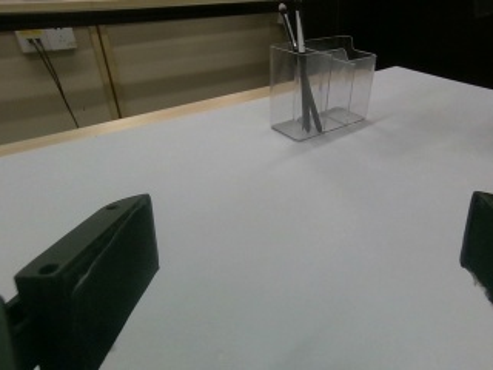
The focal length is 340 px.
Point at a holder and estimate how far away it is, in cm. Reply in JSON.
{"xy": [330, 88], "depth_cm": 38.8}
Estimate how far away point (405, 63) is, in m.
1.252
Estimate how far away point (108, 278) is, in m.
0.068
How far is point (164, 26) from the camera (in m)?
1.437
